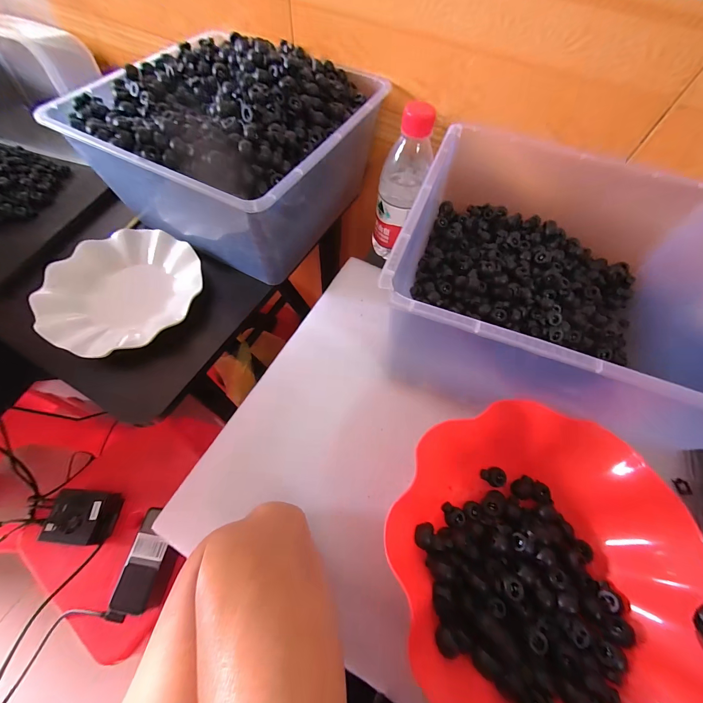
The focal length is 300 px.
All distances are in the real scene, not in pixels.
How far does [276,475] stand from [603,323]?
397mm

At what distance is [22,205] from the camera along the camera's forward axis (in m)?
0.437

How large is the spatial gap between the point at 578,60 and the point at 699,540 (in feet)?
1.457

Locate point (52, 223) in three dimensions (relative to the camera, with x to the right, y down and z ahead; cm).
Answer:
(-42.2, -18.1, 42.9)

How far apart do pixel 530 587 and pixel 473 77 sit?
1.688ft

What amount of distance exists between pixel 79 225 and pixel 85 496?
1.342 ft

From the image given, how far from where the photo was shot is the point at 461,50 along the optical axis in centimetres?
34.2

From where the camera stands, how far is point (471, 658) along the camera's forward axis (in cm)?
21.0

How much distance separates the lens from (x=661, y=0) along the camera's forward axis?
261mm

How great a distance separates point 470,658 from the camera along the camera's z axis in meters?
0.210

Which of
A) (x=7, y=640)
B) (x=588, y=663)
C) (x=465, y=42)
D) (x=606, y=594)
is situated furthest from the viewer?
(x=7, y=640)

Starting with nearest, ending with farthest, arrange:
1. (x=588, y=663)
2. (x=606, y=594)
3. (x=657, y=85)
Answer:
(x=588, y=663)
(x=606, y=594)
(x=657, y=85)

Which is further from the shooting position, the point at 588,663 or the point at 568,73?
the point at 568,73

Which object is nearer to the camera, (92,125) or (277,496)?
(277,496)

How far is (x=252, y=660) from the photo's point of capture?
0.145 meters

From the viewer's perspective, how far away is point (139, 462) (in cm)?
58.8

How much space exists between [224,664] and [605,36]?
56.3cm

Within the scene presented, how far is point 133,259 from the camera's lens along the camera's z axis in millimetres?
415

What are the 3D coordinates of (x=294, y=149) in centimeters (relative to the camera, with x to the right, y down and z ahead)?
(-6.2, -22.1, 33.2)

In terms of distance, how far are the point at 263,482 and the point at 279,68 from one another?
45.4cm

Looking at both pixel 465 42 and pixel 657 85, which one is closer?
pixel 657 85

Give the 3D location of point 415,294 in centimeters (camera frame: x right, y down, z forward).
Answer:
(7.8, -6.9, 36.7)

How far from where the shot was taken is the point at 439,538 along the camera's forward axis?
0.251 m
